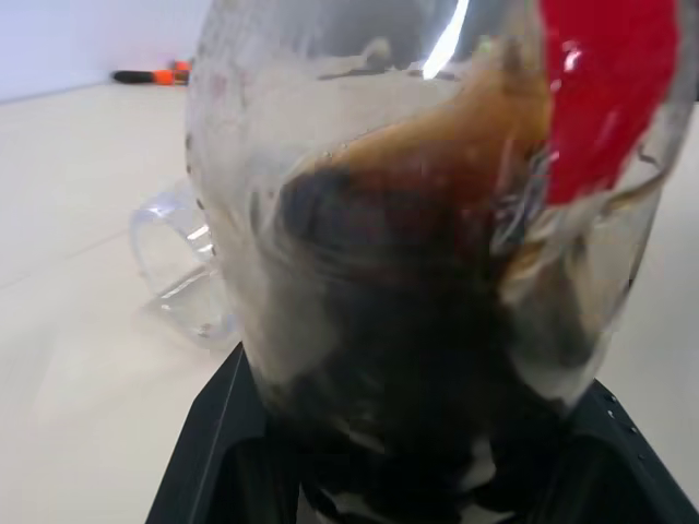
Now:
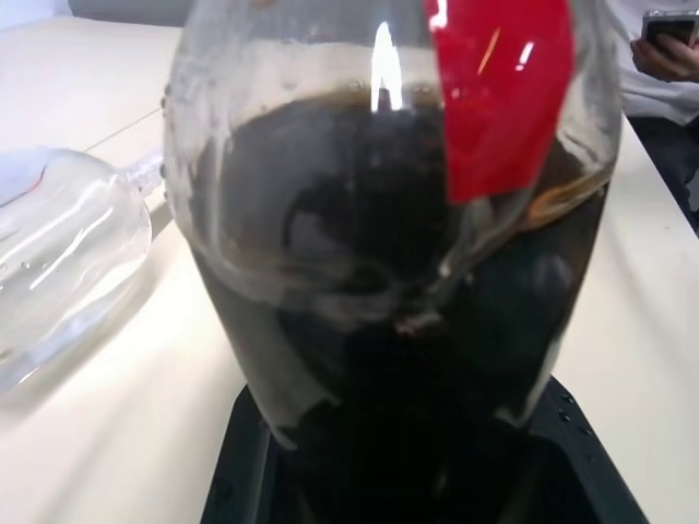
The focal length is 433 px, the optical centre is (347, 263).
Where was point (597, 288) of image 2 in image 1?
out of view
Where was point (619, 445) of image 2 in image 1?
out of view
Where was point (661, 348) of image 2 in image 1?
out of view
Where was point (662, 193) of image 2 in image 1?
out of view
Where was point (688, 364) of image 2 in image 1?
out of view
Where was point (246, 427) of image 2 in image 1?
on the gripper
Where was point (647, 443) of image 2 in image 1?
out of view
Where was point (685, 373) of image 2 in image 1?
out of view
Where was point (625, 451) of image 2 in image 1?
out of view
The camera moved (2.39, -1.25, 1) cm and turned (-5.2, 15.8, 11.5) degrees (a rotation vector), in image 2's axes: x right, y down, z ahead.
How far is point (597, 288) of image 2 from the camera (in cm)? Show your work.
In image 1: out of view, so can't triangulate
Estimated depth ~ 18.6 cm
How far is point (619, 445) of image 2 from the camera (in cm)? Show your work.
In image 1: out of view, so can't triangulate
Estimated depth ~ 13.3 cm
